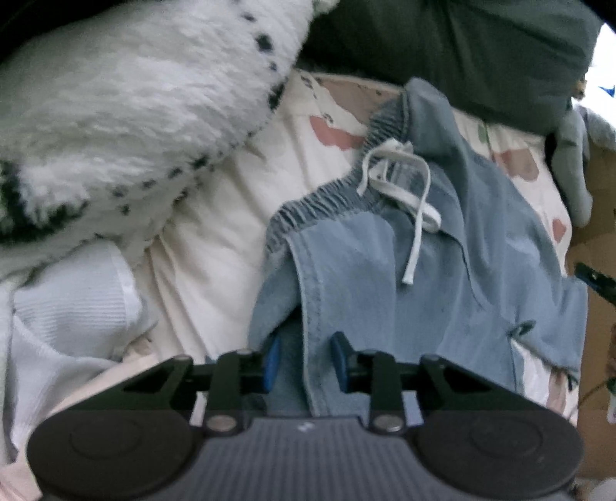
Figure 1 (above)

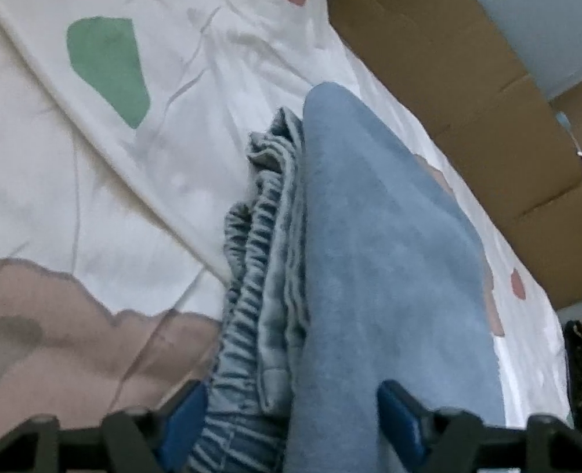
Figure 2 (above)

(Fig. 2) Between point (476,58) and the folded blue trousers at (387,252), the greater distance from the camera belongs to point (476,58).
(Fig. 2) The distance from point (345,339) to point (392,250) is 6.8 cm.
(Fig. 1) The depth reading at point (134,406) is 6.0 cm.
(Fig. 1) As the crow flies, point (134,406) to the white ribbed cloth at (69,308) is 7.5 cm.
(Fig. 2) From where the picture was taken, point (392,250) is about 20.0 cm away.
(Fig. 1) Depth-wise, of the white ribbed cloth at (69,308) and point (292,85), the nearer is the white ribbed cloth at (69,308).
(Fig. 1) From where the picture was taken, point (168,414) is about 5.9 cm away.
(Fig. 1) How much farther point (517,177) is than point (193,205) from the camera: 17.8 cm.
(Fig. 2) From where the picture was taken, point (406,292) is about 19.4 cm away.
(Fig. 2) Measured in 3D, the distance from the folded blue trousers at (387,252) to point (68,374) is 14.4 cm.
